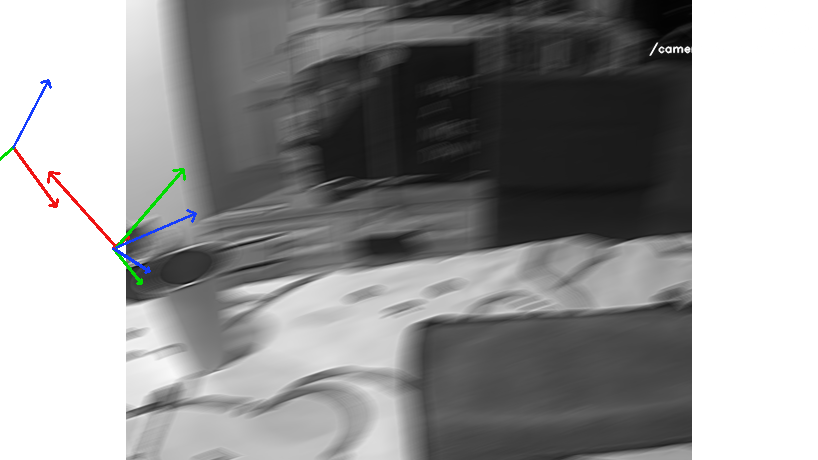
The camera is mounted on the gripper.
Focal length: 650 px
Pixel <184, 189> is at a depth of 2.22 meters.
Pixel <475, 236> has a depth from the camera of 2.30 meters.
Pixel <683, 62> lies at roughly 2.03 meters from the camera.
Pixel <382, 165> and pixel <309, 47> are 0.51 meters apart.
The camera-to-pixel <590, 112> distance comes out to 1.26 meters.
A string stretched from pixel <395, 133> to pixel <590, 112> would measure 1.06 meters.
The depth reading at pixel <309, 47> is 2.15 meters.
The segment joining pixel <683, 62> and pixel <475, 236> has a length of 0.95 meters.
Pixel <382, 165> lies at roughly 2.07 meters from the camera.
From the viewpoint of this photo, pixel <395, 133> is 2.24 meters away.
